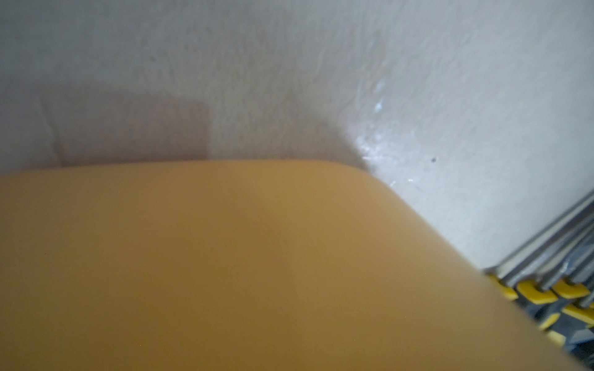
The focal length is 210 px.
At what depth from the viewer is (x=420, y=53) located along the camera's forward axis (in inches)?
2.13

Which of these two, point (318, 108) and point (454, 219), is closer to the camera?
point (318, 108)

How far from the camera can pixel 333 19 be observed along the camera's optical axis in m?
0.048

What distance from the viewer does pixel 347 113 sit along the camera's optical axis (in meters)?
0.060

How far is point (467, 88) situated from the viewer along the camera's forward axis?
61 mm

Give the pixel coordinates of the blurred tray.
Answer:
(225, 273)

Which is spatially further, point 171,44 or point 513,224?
point 513,224

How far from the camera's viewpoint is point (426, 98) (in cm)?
6.1

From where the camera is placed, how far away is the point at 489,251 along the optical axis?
0.108m

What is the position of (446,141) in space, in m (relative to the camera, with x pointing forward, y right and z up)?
(0.069, 0.053, 0.013)

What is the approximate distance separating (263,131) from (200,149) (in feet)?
0.062

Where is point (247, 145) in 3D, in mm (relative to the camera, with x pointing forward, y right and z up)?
(62, -13, 10)

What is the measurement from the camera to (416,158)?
7.1cm

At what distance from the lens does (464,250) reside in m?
0.105

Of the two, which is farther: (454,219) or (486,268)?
(486,268)

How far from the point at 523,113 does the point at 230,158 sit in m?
0.095

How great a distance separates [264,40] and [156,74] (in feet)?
0.089

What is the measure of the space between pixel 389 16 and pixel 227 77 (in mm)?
41
